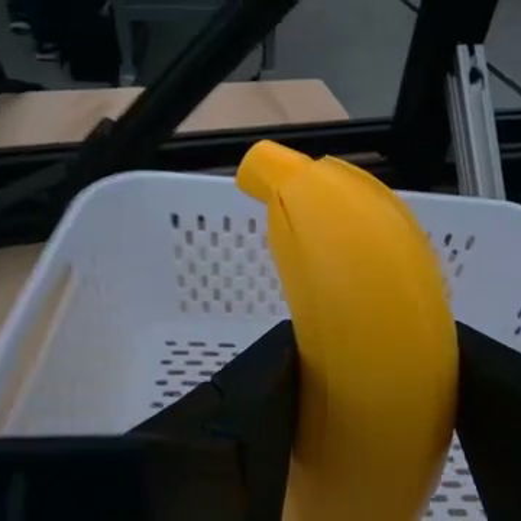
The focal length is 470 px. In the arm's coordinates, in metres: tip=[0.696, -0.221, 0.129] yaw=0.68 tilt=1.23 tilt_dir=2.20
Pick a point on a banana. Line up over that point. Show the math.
Banana: pixel (362, 319)
Spot straight below the gripper: (372, 346)
Offset right in the picture ≈ -0.006 m
Offset up in the picture ≈ -0.014 m (measured in the arm's xy plane; from this camera angle, the point appears above the landing spot)
Picture right, in the arm's axes = (cos(yaw), sin(yaw)) = (cos(0.68), sin(0.68)) = (0.778, 0.629)
Picture up, in the arm's axes = (-sin(yaw), cos(yaw)) = (-0.629, 0.778)
Move = offset right · picture right + offset up · picture up = -0.006 · (0.778, 0.629) + (-0.014) · (-0.629, 0.778) = (0.004, -0.015) m
New position = tip + move = (0.696, -0.221) + (0.004, -0.015) = (0.700, -0.236) m
Length of the move = √(0.004² + (-0.015)²) = 0.016 m
Lined up already (within 0.02 m)? 0.016 < 0.02, so yes
